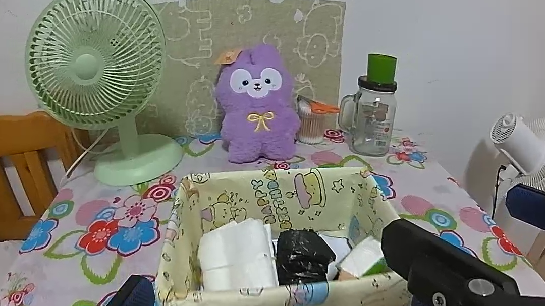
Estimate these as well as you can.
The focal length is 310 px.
**After rotating the frame by 180°, which direction from the green desk fan, right or left, would you look to find the purple plush toy? Answer in JSON.**
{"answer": "left"}

**Suppose a caption reads 'the green lid appears on the right side of the green desk fan'. Is the caption correct? Answer in JSON.**
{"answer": "yes"}

**In 'the green desk fan is ___ the camera than the purple plush toy', which phrase, closer to or farther from, would make the sentence right? Answer in JSON.**
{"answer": "closer to"}

**In a mirror-image copy of the picture, is the green lid farther left than the purple plush toy? Answer in JSON.**
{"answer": "yes"}

